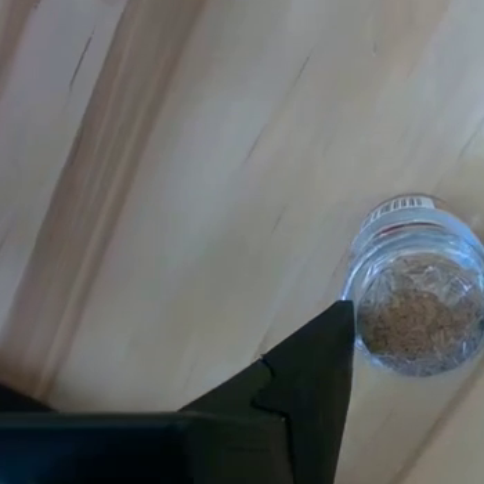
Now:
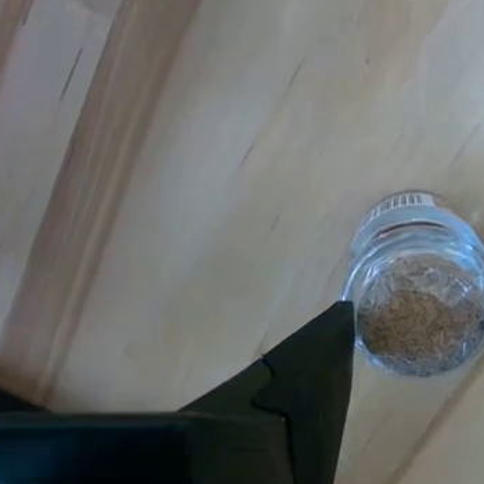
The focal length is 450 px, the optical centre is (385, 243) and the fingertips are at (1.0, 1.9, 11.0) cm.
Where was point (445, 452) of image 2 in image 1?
[453, 450]
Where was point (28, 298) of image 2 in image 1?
[30, 289]
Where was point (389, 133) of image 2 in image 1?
[392, 127]
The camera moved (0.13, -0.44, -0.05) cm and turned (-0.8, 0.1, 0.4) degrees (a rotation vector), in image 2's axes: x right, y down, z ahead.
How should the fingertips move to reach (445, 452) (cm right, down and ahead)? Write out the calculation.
Same point in image 1: (453, 450)
Lens distortion: small
With the camera's turn undone = (453, 450) rotated by (0.8, -0.1, -0.4) degrees = (453, 442)
Shift in y = 442 - 452 = -10 px
Pixels from centre = 442 - 243 = 199 px
Depth = (focal length · move down - pixels from centre · move ahead) / shift = (450 · (-0.44) - 199 · (-0.05)) / (-10) = (-198 - (-9.95)) / (-10) = -188.05 / (-10) = 18.8 cm
Right of the camera = (x - centre x) · depth / focal length = (445 - 385) · 18.8 / 450 = 2.5 cm
Down from the camera = (y - centre y) · depth / focal length = (452 - 243) · 18.8 / 450 = 8.7 cm
From the fingertips = (right, down, depth) - fingertips = (2.5, 8.7, 18.8) - (1.0, 1.9, 11.0) = (1.5, 6.8, 7.8) cm
If I closed now, would that point be between the fingertips? no
